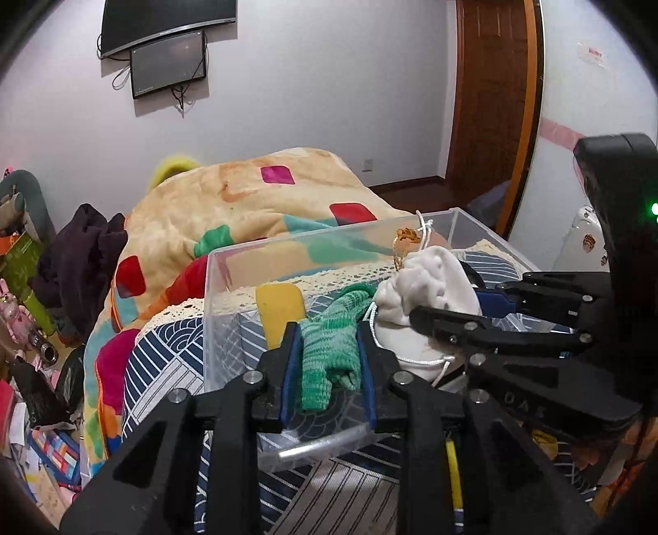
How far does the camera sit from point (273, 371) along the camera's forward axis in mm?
84

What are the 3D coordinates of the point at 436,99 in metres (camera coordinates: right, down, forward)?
(0.885, -1.376, 1.619)

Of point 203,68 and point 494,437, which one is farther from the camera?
point 203,68

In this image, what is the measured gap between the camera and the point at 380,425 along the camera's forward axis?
2.51 inches

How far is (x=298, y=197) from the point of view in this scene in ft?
1.814

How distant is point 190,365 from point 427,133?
2222mm

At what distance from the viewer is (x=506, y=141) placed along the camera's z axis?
1.348 metres

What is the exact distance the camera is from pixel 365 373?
87mm

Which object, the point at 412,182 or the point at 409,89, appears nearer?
the point at 409,89

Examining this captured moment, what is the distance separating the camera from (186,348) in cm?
19.2

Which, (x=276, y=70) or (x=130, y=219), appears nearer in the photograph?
(x=130, y=219)

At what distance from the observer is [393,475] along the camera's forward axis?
0.117 metres

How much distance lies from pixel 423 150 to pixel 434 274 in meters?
2.130

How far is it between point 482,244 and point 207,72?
139.2 centimetres

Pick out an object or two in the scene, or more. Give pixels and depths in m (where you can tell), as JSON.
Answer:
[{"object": "blue-and-white patterned cloth", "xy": [161, 371], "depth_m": 0.170}, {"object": "wooden door", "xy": [490, 82], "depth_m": 1.222}, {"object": "colourful blanket", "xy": [247, 198], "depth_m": 0.547}, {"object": "clear plastic bin", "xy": [230, 264]}, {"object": "green knitted sock", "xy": [329, 342], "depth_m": 0.109}, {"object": "yellow sponge", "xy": [282, 309], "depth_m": 0.192}]

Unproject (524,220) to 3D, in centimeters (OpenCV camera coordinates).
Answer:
(100.0, -23.5, 99.7)

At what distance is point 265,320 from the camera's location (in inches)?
7.25

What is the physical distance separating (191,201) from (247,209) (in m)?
0.164
